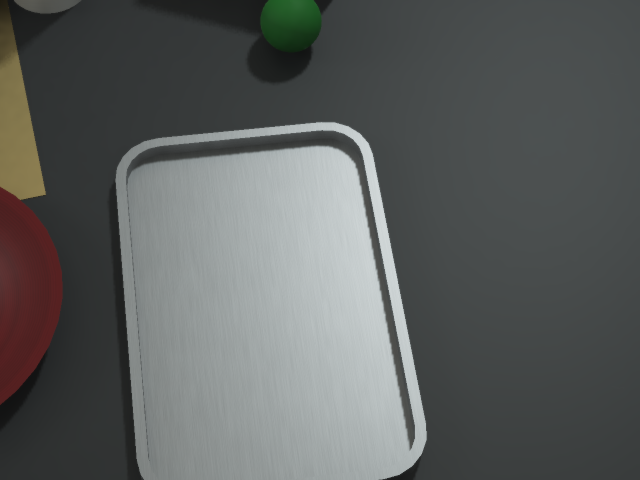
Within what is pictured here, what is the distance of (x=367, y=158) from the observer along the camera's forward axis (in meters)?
0.900

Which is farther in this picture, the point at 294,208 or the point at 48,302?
the point at 294,208

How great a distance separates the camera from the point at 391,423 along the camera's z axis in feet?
2.660

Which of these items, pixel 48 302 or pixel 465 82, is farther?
pixel 465 82

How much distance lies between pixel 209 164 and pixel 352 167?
0.313ft

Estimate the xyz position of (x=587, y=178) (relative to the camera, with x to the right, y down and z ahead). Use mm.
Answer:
(179, -41, 912)

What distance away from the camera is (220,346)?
0.835 m

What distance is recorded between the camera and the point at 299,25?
3.049 feet

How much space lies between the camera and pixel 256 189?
0.896m

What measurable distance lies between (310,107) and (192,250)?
0.140 m

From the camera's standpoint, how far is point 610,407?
824 millimetres

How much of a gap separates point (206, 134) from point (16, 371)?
20.7 cm

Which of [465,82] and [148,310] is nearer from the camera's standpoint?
[148,310]

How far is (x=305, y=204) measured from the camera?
0.891 metres

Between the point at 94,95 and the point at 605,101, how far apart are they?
1.162 ft

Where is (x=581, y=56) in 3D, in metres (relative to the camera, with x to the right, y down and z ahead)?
(0.186, -0.130, 0.967)

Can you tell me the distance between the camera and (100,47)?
96.0 cm

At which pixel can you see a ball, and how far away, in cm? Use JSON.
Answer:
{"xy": [291, 24], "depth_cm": 92.8}
